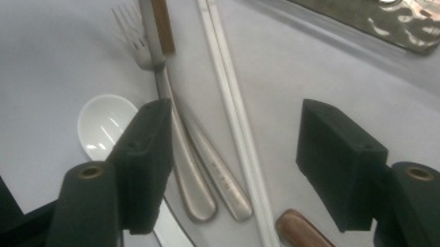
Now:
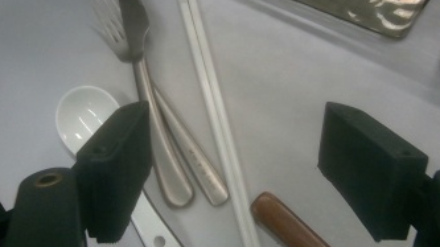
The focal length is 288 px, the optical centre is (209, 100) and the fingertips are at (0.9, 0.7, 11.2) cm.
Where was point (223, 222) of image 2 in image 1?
[247, 238]
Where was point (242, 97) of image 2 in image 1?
[265, 110]
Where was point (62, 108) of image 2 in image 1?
[84, 116]
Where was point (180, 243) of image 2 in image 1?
out of view
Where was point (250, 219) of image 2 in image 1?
[275, 237]
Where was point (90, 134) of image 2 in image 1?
[112, 143]
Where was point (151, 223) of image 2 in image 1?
[175, 238]
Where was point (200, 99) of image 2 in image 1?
[222, 111]
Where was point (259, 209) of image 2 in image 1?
[284, 226]
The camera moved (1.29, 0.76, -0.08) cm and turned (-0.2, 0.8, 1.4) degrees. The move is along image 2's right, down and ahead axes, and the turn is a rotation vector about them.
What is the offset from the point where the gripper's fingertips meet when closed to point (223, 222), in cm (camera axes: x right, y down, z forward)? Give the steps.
Match in image 1: (247, 238)
Lens distortion: small
Without the rotation = (247, 238) rotated by (0.2, -0.8, -1.4) degrees = (246, 236)
Parallax in x = 246 − 223 = 23 px
Pixels from centre = 246 − 209 = 37 px
Depth = (focal length × move right − pixels from centre × move ahead) / parallax = (288 × 1.29 − 37 × (-0.08)) / 23 = (371.52 − (-2.96)) / 23 = 374.48 / 23 = 16.3 cm
Right of the camera = (x − centre x) × depth / focal length = (223 − 209) × 16.3 / 288 = 0.8 cm
Down from the camera = (y − centre y) × depth / focal length = (222 − 100) × 16.3 / 288 = 6.9 cm
From the fingertips = (right, down, depth) − fingertips = (0.8, 6.9, 16.3) − (0.9, 0.7, 11.2) = (-0.1, 6.2, 5.1) cm
Is that point where the fingertips would close? no
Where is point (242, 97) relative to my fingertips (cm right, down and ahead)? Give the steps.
Match in image 1: (265, 110)
Lens distortion: small
Without the rotation = (265, 110) rotated by (0.2, -0.8, -1.4) degrees = (261, 108)
Parallax in x = 261 − 242 = 19 px
Pixels from centre = 261 − 209 = 52 px
Depth = (focal length × move right − pixels from centre × move ahead) / parallax = (288 × 1.29 − 52 × (-0.08)) / 19 = (371.52 − (-4.16)) / 19 = 375.68 / 19 = 19.8 cm
Right of the camera = (x − centre x) × depth / focal length = (242 − 209) × 19.8 / 288 = 2.3 cm
Down from the camera = (y − centre y) × depth / focal length = (97 − 100) × 19.8 / 288 = -0.2 cm
From the fingertips = (right, down, depth) − fingertips = (2.3, -0.2, 19.8) − (0.9, 0.7, 11.2) = (1.4, -0.9, 8.6) cm
Is that point where the fingertips would close? no
